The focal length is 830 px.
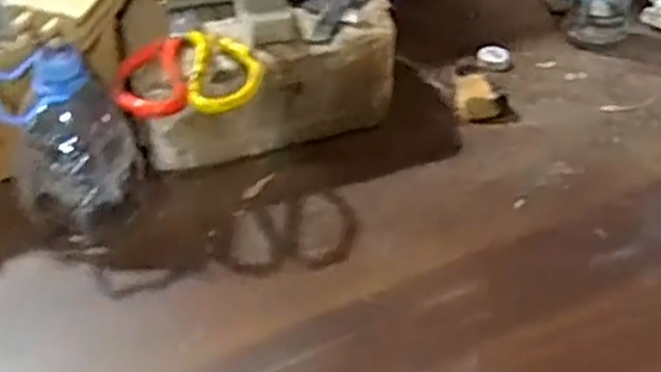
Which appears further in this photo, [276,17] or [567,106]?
[567,106]

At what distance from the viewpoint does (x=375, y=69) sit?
2.312ft

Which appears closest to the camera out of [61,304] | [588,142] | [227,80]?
[61,304]

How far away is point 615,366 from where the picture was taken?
56.8 centimetres

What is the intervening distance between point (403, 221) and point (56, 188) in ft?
0.865

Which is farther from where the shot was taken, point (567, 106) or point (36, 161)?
point (567, 106)

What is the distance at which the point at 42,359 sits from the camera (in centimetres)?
55.7

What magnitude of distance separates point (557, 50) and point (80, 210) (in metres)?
0.497

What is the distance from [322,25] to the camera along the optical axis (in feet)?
2.308

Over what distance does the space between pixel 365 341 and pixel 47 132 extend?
0.278m

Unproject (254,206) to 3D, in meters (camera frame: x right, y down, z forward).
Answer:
(-0.062, 0.017, 0.679)

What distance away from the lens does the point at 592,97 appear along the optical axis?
79.3 centimetres

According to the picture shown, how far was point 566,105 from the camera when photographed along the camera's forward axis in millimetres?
785

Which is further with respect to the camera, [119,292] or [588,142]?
[588,142]

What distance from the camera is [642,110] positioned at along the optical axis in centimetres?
77.9

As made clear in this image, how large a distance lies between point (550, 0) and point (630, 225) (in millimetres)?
350

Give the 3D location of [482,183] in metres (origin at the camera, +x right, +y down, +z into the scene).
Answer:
(0.127, -0.003, 0.686)

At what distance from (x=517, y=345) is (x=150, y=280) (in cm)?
26.8

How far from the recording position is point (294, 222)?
2.165 feet

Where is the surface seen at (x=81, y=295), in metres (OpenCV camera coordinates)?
(-0.178, 0.078, 0.600)

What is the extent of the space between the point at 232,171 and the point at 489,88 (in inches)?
10.22

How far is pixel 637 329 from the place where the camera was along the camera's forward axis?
0.592 meters

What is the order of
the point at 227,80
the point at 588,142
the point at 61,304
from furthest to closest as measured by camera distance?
the point at 588,142, the point at 227,80, the point at 61,304
